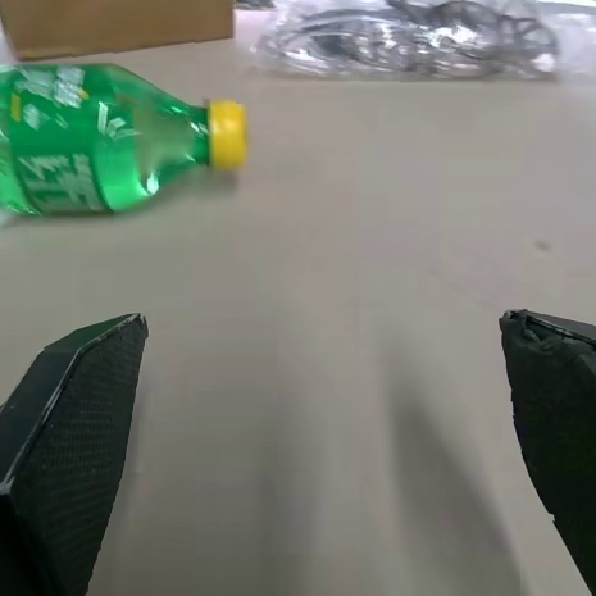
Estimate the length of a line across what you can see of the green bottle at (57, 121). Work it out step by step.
Physical size ≈ 5.8 cm
Edges: (57, 64), (57, 214)
Size in the image = 214 - 64 = 150 px
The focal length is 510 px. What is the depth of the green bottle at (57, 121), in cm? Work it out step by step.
Distance from the camera = focal length · physical size / size in the image = 510 · 5.8 / 150 = 19.7 cm
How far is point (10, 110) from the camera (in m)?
0.183
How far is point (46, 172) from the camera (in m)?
0.188
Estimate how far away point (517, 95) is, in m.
0.357
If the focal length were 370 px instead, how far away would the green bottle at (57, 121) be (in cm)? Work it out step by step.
Distance from the camera = focal length · physical size / size in the image = 370 · 5.8 / 150 = 14.3 cm
